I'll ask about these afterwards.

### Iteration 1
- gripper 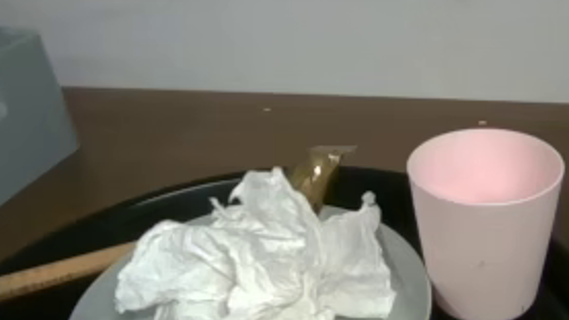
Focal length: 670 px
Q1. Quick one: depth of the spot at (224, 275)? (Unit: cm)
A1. 33.4


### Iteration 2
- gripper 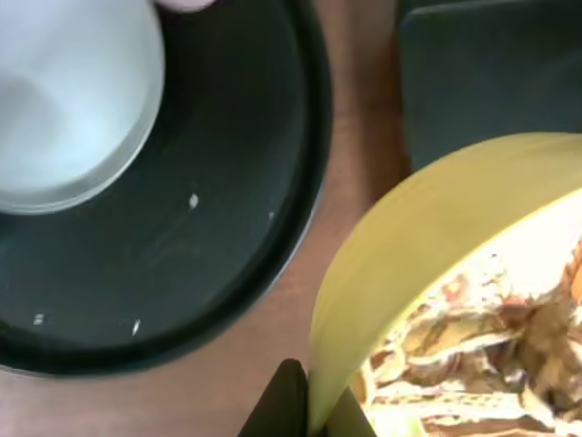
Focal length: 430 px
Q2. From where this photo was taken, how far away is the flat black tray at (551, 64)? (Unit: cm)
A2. 27.8

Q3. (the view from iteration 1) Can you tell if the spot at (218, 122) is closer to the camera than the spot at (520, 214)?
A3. No.

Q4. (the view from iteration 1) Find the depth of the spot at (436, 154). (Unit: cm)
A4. 34.5


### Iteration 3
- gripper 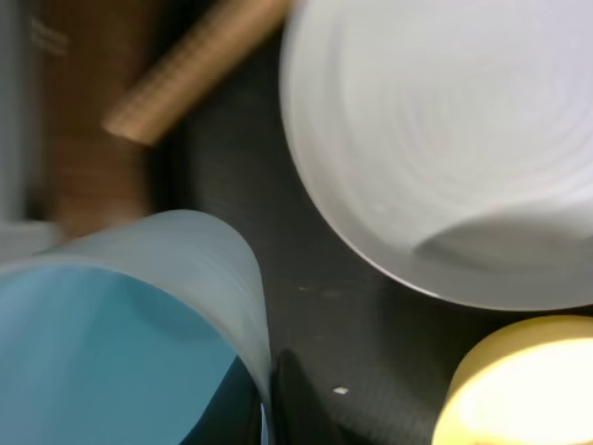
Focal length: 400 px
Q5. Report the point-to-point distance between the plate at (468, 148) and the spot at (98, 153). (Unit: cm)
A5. 20.4

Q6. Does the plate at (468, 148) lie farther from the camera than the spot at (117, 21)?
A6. No.


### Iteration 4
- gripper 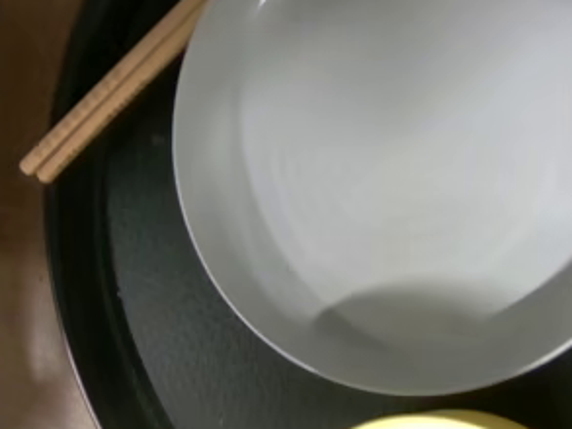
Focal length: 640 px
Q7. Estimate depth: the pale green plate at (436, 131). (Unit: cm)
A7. 23.5

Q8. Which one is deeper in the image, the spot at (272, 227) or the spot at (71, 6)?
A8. spot at (71, 6)

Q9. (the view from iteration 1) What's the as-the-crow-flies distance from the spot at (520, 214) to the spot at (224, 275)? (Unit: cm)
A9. 14.5

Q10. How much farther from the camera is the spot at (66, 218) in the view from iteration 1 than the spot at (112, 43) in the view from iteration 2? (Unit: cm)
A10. 21.3

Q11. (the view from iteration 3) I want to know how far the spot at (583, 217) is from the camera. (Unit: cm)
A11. 17.7

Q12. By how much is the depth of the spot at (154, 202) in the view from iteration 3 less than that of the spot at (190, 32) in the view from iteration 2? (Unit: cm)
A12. 6.1

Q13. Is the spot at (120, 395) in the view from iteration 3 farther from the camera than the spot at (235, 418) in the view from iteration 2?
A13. No.

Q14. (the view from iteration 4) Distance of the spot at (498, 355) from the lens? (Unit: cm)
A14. 22.0

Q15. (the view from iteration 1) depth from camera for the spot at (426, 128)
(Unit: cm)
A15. 56.1

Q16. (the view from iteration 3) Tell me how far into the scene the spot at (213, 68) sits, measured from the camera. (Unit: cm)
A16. 18.4

